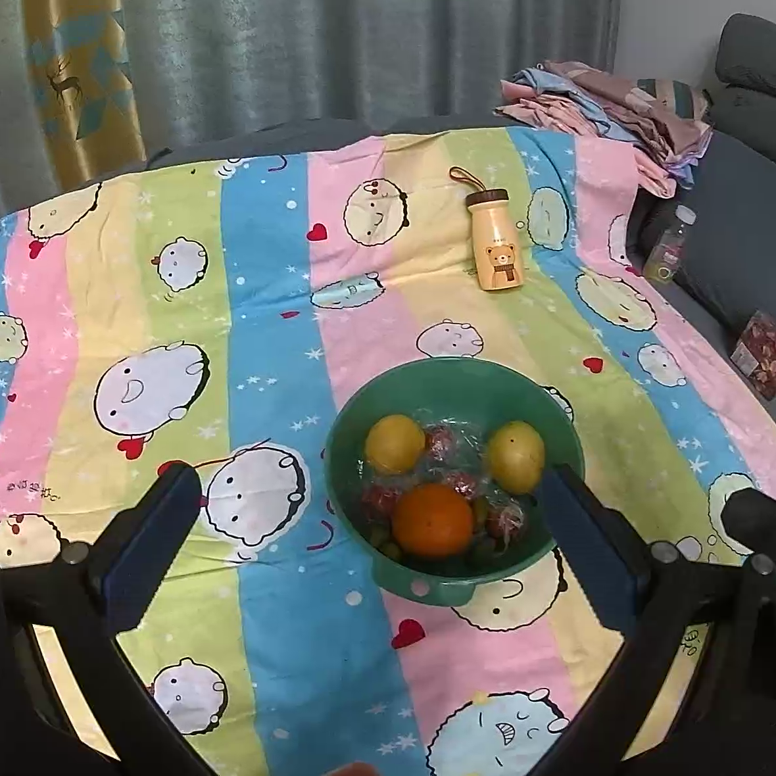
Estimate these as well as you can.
1. If this image were rotated a full 360 degrees, on which side of the yellow-green fruit @ [515, 456] would the yellow lemon be, left or right?
[a] left
[b] right
[a]
2. If this photo were cut into a left photo and a right photo, which one, right or left, would the yellow-green fruit @ [515, 456] mostly be missing from?
[a] right
[b] left
[b]
3. Suppose a depth-based mist overlay is applied to the picture. Which of the yellow bear bottle @ [495, 244] or the yellow lemon would be hidden less by the mist?
[a] the yellow bear bottle
[b] the yellow lemon
[b]
4. Using a camera frame where z increases straight out from the lens, is the z value of the yellow bear bottle @ [495, 244] smaller than that of the yellow-green fruit @ [515, 456]?
[a] yes
[b] no
[b]
5. If you spun the picture half a turn, which of the yellow lemon or the yellow bear bottle @ [495, 244] would sit higher in the frame?
[a] the yellow lemon
[b] the yellow bear bottle
[a]
